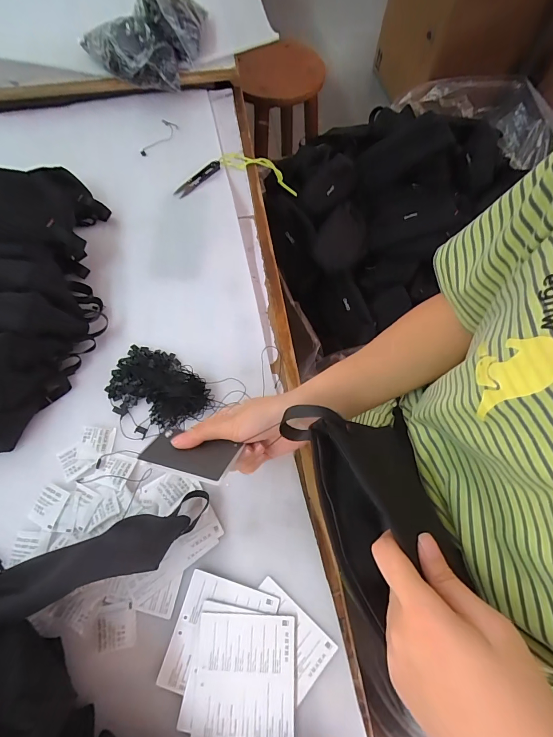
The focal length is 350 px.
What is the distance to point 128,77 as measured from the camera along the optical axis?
60.9 centimetres

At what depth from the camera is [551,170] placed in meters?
0.222

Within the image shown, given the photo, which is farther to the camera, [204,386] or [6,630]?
[204,386]

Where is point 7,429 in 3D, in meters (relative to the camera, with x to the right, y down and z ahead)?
(-0.309, 0.071, 0.389)

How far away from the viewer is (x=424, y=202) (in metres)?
0.794

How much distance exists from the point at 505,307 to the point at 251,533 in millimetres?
310

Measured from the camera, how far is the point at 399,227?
30.49 inches

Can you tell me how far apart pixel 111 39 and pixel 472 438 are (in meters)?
0.780

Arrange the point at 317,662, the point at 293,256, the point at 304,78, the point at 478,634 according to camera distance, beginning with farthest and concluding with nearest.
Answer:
the point at 304,78 > the point at 293,256 > the point at 317,662 > the point at 478,634

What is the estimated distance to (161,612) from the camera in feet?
1.104

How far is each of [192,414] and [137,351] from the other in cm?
11.6

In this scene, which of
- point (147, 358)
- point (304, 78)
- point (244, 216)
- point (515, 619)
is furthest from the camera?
point (304, 78)

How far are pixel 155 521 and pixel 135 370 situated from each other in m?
0.191

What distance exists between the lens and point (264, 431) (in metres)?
0.312

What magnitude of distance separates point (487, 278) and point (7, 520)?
523mm

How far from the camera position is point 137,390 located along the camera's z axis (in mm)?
427

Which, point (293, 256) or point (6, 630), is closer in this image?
point (6, 630)

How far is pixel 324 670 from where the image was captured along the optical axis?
32.0 centimetres

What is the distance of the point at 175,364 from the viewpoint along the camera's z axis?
44.5 centimetres

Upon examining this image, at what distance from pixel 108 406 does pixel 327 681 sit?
366mm

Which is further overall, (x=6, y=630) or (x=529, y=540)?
(x=6, y=630)

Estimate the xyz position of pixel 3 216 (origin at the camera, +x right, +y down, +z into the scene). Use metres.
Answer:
(-0.340, -0.188, 0.429)

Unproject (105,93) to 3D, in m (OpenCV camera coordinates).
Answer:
(-0.307, -0.489, 0.629)
